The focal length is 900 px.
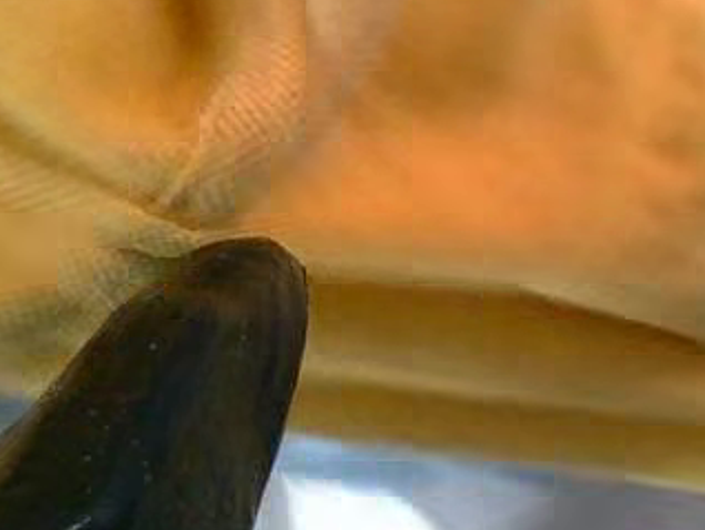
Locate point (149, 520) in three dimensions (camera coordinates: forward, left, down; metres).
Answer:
(0.064, 0.014, 0.017)

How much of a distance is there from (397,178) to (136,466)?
5.6 cm

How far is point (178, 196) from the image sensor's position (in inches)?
3.48

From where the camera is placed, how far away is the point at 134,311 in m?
0.079

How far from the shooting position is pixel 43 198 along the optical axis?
8.8 cm

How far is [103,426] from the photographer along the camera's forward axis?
66 millimetres

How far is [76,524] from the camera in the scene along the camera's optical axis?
2.35 inches

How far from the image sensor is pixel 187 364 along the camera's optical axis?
73 mm

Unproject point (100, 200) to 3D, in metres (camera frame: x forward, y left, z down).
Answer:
(0.088, 0.023, -0.006)

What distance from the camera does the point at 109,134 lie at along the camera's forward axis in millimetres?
85

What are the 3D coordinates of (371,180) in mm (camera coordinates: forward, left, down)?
(108, -2, -10)

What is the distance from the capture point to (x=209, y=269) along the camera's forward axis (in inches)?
3.46

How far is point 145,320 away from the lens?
77 mm
